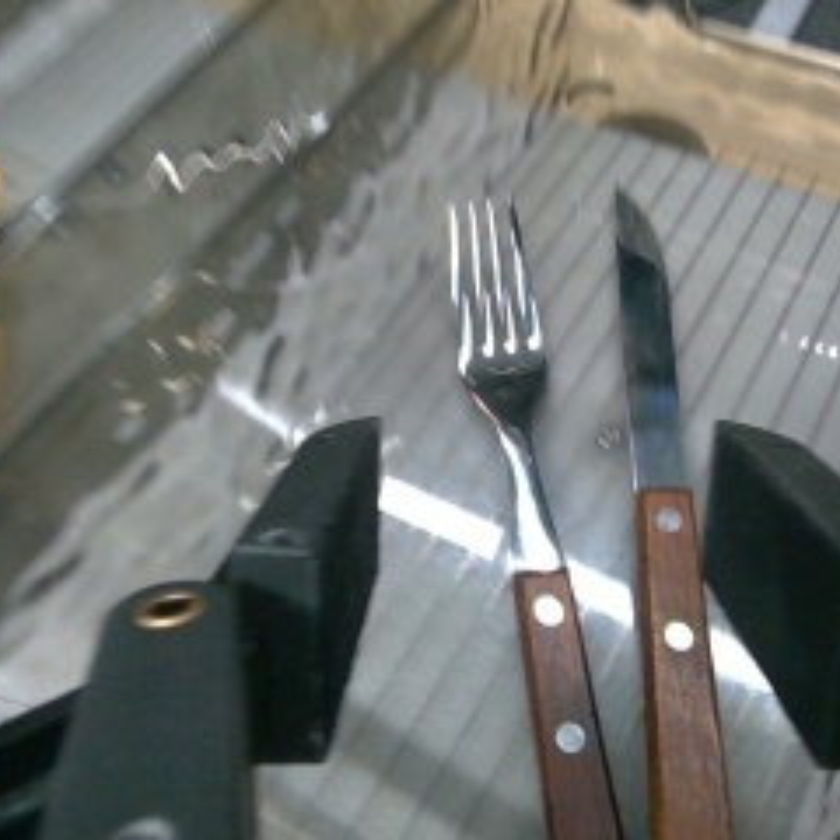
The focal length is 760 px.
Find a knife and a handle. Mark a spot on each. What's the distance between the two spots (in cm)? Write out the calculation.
Knife: at (684, 726), depth ≈ 16.0 cm
Handle: at (579, 806), depth ≈ 15.2 cm
Difference across the image ≈ 2.7 cm
Depth difference = 16.0 - 15.2 = 0.8 cm
Total distance = sqrt(difference across the image^2 + depth difference^2) = sqrt(2.7^2 + 0.8^2) = 2.8 cm
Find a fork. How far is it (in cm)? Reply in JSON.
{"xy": [502, 341], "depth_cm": 21.7}
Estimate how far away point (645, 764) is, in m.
0.17
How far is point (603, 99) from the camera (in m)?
0.26
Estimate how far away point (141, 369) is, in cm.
19.6
